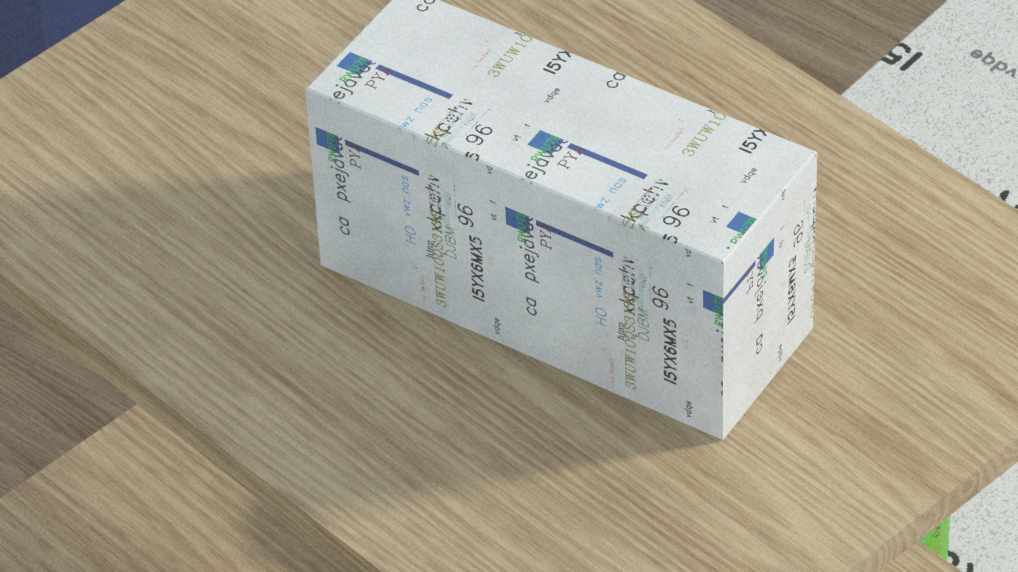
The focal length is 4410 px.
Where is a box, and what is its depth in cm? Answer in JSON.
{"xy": [565, 210], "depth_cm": 157.6}
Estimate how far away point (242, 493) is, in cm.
190.3
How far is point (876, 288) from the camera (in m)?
1.664
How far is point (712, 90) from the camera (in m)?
1.744
